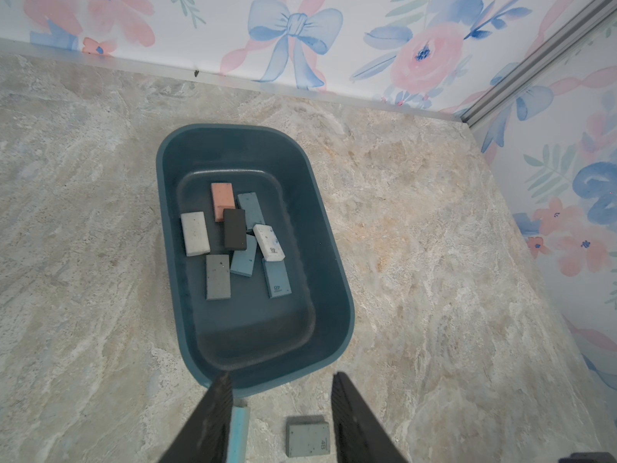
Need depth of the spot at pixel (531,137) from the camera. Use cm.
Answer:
60.3 cm.
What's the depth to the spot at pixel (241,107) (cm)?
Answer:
38.0 cm.
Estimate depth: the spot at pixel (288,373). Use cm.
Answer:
21.5 cm.
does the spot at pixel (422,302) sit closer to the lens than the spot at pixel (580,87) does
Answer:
Yes.
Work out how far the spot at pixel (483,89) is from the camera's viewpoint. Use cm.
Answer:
63.1 cm.
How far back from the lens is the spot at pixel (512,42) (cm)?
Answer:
53.5 cm.
